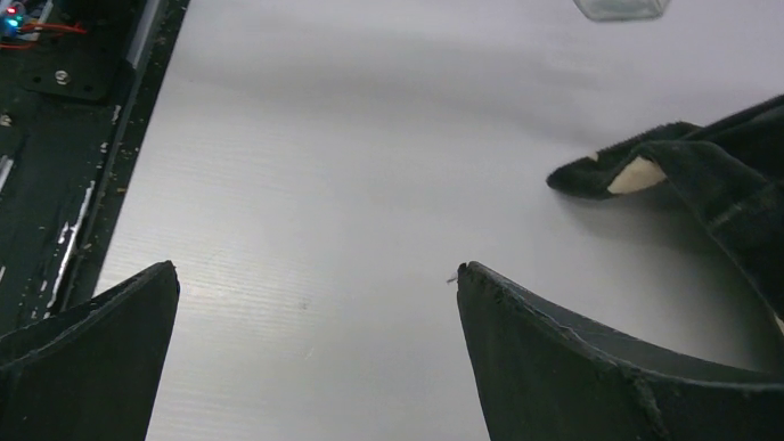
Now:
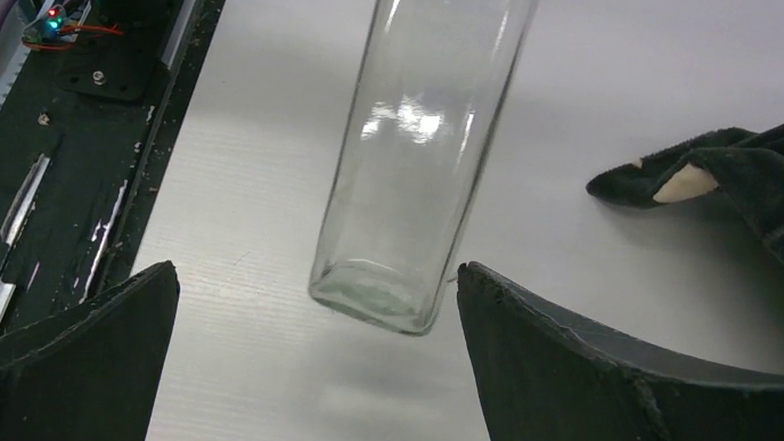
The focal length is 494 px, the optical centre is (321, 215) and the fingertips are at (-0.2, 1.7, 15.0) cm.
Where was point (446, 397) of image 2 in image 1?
[423, 390]
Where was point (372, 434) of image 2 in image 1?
[349, 429]
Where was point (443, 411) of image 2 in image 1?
[421, 405]
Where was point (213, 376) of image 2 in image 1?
[186, 375]
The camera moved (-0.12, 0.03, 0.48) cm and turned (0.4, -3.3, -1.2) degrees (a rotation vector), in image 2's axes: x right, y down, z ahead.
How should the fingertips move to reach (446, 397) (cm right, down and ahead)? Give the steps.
Match in image 1: (423, 390)
Lens distortion: small
Without the rotation = (423, 390) rotated by (-0.4, 3.3, 1.2) degrees = (450, 399)
Parallax in x = 450 − 446 = 4 px, too small to triangulate
Depth ≈ 32.6 cm
Right of the camera = (x − centre x) × depth ÷ focal length = (446 − 321) × 32.6 ÷ 494 = 8.2 cm
Down from the camera = (y − centre y) × depth ÷ focal length = (397 − 215) × 32.6 ÷ 494 = 12.0 cm
From the fingertips = (right, down, depth) − fingertips = (8.2, 12.0, 32.6) − (-0.2, 1.7, 15.0) = (8.4, 10.3, 17.6) cm
Between the fingers? no
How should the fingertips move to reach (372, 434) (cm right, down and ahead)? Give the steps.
Match in image 1: (349, 429)
Lens distortion: small
Without the rotation = (349, 429) rotated by (-0.4, 3.3, 1.2) degrees = (373, 435)
Parallax in x = 373 − 372 = 1 px, too small to triangulate
Depth ≈ 31.3 cm
Right of the camera = (x − centre x) × depth ÷ focal length = (372 − 321) × 31.3 ÷ 494 = 3.2 cm
Down from the camera = (y − centre y) × depth ÷ focal length = (434 − 215) × 31.3 ÷ 494 = 13.9 cm
From the fingertips = (right, down, depth) − fingertips = (3.2, 13.9, 31.3) − (-0.2, 1.7, 15.0) = (3.4, 12.2, 16.3) cm
Between the fingers? no
